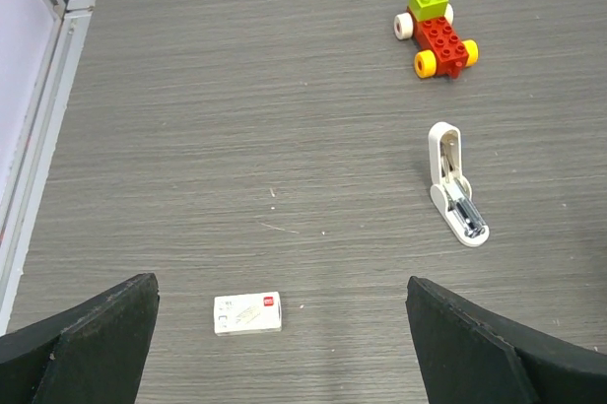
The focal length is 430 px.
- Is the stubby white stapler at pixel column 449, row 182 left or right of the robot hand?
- Right, I think.
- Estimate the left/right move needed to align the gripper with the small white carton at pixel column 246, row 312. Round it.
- Roughly 0.03 m to the left.
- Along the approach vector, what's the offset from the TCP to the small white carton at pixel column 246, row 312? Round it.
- 0.10 m from the fingertips.
